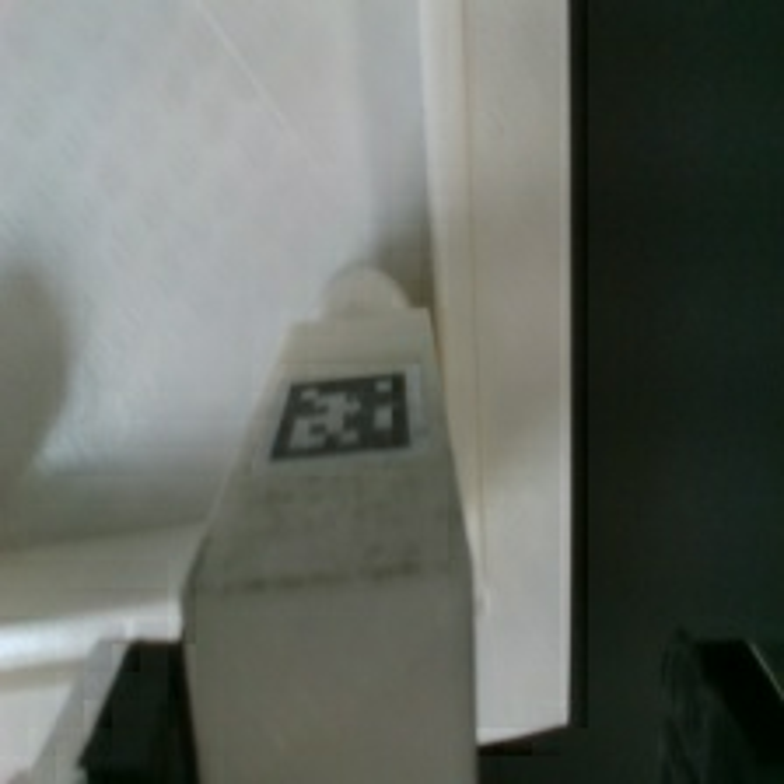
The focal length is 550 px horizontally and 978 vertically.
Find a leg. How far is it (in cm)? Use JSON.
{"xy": [341, 526], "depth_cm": 6.0}
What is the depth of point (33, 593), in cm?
13.5
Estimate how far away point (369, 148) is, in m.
0.136
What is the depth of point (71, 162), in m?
0.134
